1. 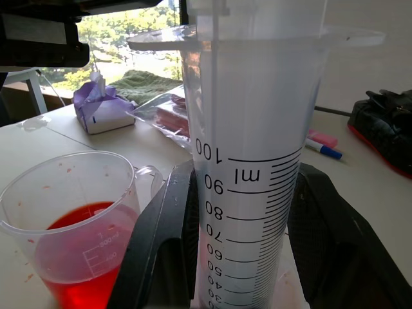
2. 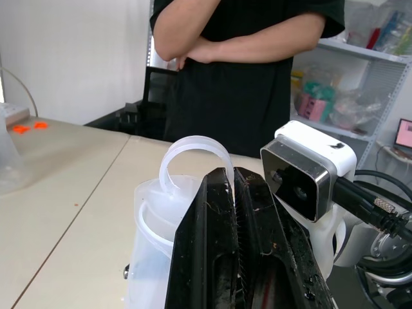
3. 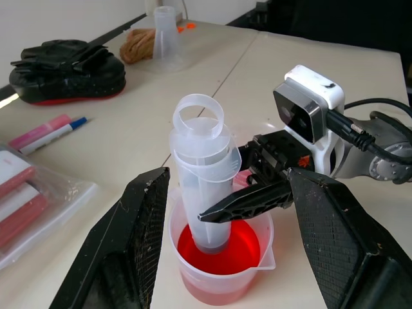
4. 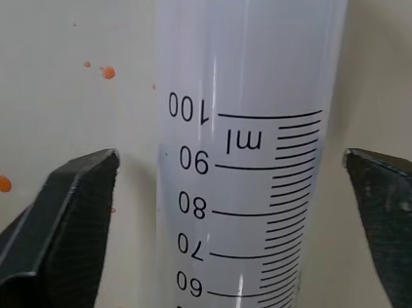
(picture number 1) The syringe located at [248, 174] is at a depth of 65 mm.
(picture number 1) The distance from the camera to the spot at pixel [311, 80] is 59 mm.
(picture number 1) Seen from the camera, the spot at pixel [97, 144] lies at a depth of 406 mm.
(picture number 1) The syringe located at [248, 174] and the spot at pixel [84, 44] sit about 98 mm from each other.
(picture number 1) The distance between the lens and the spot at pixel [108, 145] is 415 mm.
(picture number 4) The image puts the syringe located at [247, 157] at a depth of 81 mm.
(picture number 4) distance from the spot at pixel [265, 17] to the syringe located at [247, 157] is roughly 28 mm
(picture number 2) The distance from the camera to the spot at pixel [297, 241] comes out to 65 mm.
